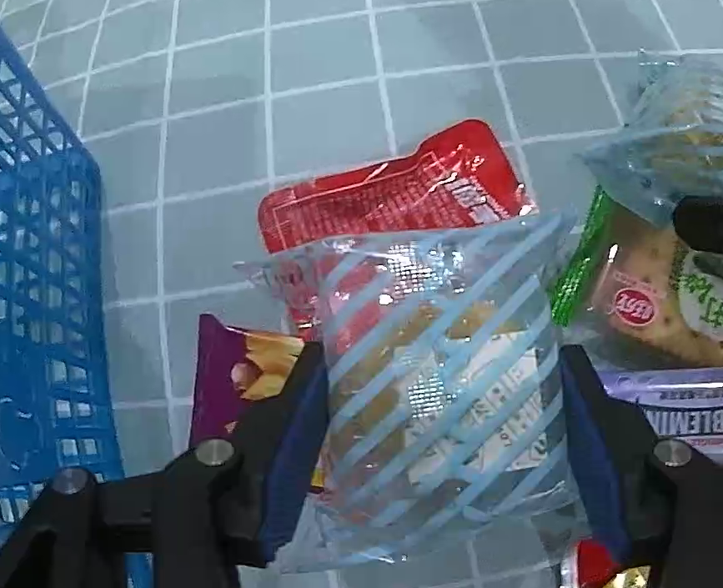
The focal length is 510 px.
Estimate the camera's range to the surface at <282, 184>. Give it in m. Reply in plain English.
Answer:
Looking through the camera, the surface at <282, 184> is about 0.156 metres away.
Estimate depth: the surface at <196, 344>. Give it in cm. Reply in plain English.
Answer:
The camera sees the surface at <196, 344> at a depth of 14.9 centimetres.
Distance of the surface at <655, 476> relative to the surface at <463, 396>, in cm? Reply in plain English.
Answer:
The vector from the surface at <463, 396> to the surface at <655, 476> has a length of 4.6 centimetres.
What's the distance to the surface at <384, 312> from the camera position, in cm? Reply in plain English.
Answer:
The range from the camera to the surface at <384, 312> is 11.1 centimetres.
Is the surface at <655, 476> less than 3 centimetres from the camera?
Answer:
No
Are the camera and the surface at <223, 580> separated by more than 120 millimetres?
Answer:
No
